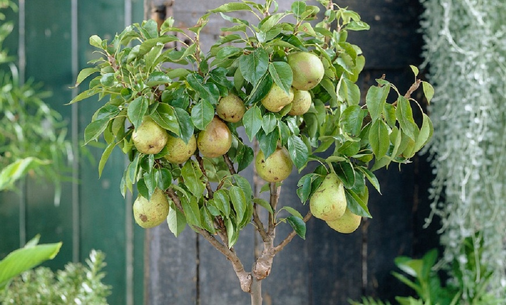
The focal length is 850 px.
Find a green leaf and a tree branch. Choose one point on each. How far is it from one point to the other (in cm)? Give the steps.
Green leaf: at (406, 117), depth ≈ 143.0 cm
Tree branch: at (231, 258), depth ≈ 157.2 cm
Gap in the image plane ≈ 39.2 cm
Depth gap = 157.2 - 143.0 = 14.2 cm
Distance = √(gap in the image plane² + depth gap²) = √(39.2² + 14.2²) = 41.7 cm
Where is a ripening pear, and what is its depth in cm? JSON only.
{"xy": [328, 199], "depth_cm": 144.3}
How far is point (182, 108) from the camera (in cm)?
143.0
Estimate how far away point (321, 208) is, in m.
1.445
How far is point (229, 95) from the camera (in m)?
1.469
